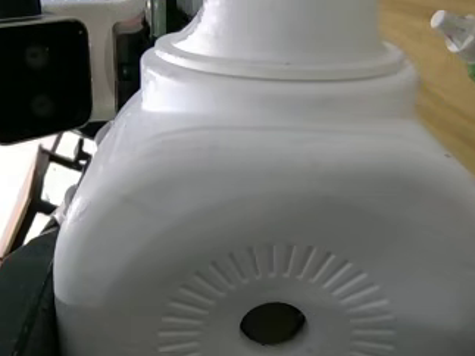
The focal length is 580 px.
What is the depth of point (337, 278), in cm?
6.9
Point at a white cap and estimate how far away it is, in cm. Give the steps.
Location: (471, 36)
Endpoints: (454, 52), (471, 17)
Apparent size = sqrt((471 - 454)**2 + (52 - 17)**2) = 39 px
Actual size ~ 2.6 cm
Depth = focal length * actual size / apparent size = 580 * 2.6 / 39 = 38.7 cm
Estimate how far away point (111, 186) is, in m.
0.07
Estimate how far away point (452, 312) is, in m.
0.07
